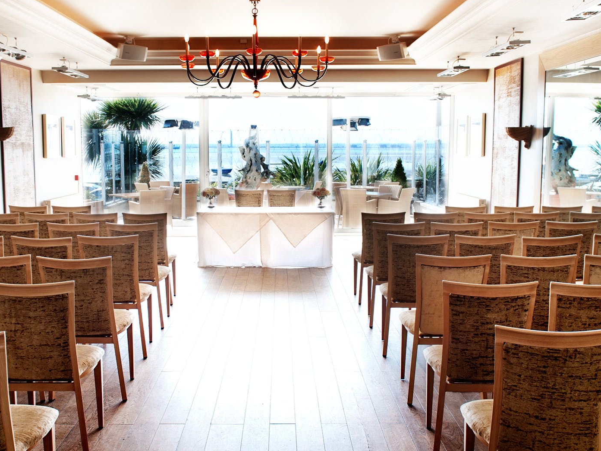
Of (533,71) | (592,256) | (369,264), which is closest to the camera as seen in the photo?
(592,256)

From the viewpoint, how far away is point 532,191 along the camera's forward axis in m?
8.83

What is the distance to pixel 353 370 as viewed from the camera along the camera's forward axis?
14.2 feet

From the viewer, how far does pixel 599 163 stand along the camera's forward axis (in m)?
7.38

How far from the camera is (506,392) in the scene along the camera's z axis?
223cm

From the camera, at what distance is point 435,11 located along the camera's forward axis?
733 cm

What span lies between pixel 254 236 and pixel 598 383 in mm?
6284

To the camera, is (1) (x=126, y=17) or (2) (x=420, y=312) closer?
(2) (x=420, y=312)

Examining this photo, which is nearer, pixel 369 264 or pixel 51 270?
pixel 51 270

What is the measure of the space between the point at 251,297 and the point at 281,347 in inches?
68.6

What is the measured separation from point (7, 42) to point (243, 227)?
369 cm

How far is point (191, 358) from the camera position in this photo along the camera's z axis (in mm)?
4555

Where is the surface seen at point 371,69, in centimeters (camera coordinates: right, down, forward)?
(116, -255, 1014)

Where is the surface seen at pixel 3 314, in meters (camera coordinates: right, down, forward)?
(-1.41, 0.42, 2.80)

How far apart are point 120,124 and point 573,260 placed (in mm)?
10647

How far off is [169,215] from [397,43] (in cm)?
503

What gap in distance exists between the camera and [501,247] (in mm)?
4311

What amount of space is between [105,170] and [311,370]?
366 inches

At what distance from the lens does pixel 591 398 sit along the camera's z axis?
218cm

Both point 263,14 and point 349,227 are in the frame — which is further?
point 349,227

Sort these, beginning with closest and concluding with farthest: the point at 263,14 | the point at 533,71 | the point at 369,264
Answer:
1. the point at 369,264
2. the point at 263,14
3. the point at 533,71

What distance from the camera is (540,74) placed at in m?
8.54

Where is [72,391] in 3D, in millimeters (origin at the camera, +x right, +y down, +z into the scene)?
(-1157, 840, 2995)
